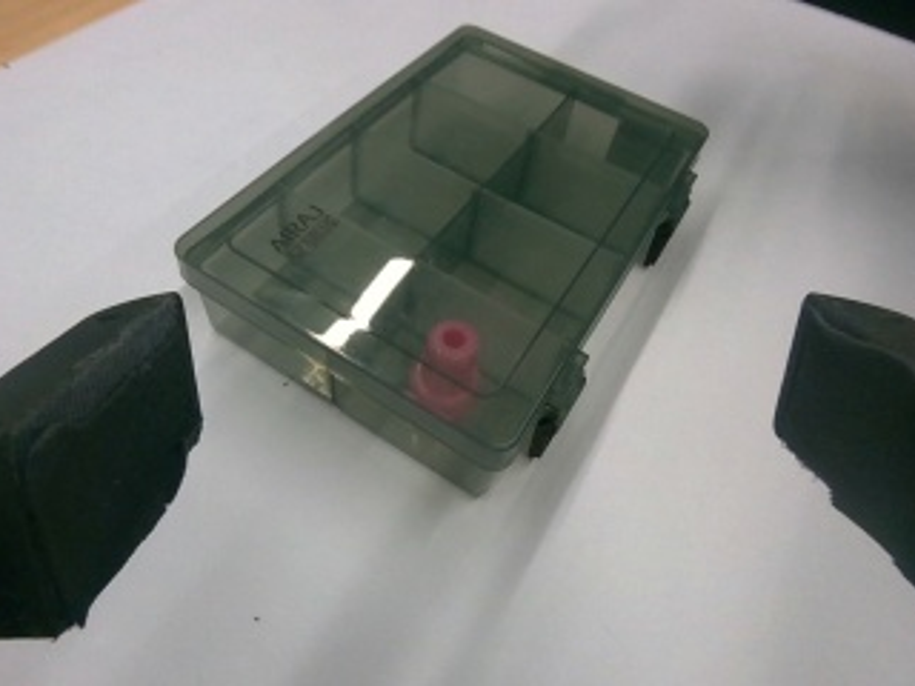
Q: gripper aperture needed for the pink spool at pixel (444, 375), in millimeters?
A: about 19mm
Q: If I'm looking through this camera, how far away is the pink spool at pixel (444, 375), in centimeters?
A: about 19.4cm
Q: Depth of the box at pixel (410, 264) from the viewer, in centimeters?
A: about 22.3cm
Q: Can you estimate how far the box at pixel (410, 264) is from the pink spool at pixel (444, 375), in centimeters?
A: about 4.9cm
